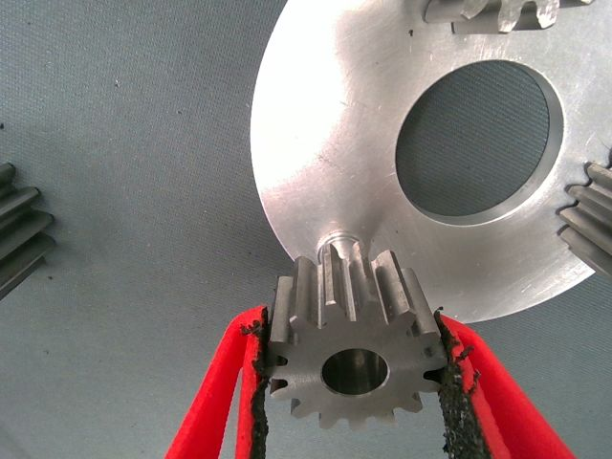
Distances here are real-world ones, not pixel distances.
(1) Judging from the image, how far is the spot at pixel column 105, row 361 from the spot at pixel column 203, row 201? Roughly is fine. Spell it out.
Solution: Nine centimetres
(2) Range to the spot at pixel column 351, row 366? Roughly is fine. Spell it out.
Solution: Nine centimetres
(3) How far into the scene is the spot at pixel column 391, row 436, counting from the camera? Roughly is fine. Spell it out.
Solution: Twenty centimetres
(4) For the spot at pixel column 378, row 92 and the spot at pixel column 505, row 318, which is farther from the camera?
Solution: The spot at pixel column 505, row 318
(5) So how far is the spot at pixel column 592, row 62 from the spot at pixel column 378, row 92? Roughly is fine. Spell it out.
Solution: Six centimetres
(6) How far is the spot at pixel column 592, row 62 from where the picture was taken? Roughly is fine. Spell it out.
Solution: Ten centimetres
(7) Tell me the distance from the viewpoint to the spot at pixel column 203, row 201. Roughly is fine. Spell it out.
Solution: Thirteen centimetres
